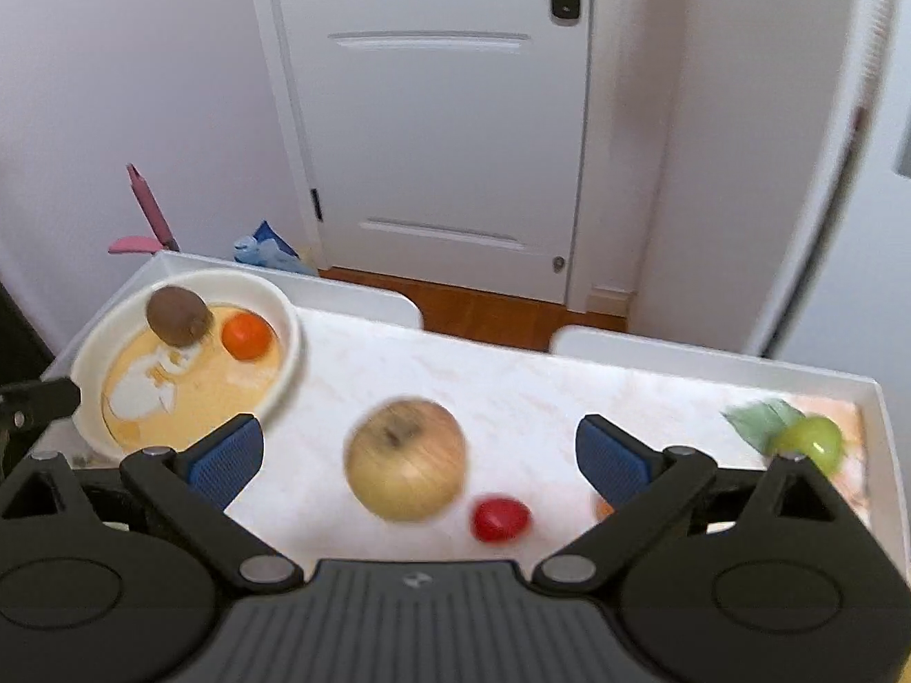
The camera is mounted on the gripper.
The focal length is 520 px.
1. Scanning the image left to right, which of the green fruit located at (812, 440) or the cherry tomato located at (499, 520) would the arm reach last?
the green fruit
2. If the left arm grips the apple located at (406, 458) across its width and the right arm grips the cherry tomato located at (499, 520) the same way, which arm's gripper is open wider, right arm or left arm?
left arm
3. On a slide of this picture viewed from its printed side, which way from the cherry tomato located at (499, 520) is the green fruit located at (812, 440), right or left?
right
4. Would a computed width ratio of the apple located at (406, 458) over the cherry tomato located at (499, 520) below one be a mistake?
yes
